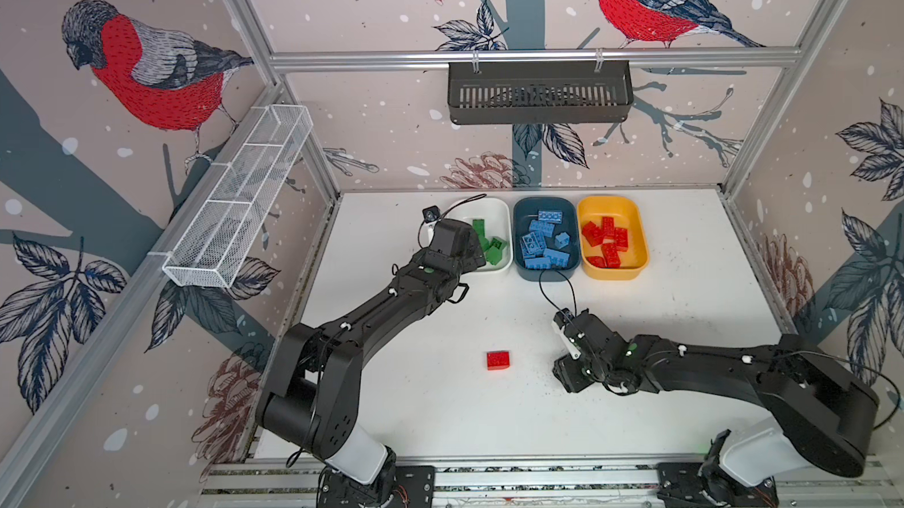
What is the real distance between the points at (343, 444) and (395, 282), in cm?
22.0
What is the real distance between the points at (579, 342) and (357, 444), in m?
0.368
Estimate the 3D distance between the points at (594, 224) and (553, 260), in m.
0.163
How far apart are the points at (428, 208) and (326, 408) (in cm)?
43.6
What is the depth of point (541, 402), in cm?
85.1
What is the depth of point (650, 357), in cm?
61.8
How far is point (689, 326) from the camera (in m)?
0.965
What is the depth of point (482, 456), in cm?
79.9
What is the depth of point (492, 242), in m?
1.082
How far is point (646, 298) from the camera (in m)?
1.009
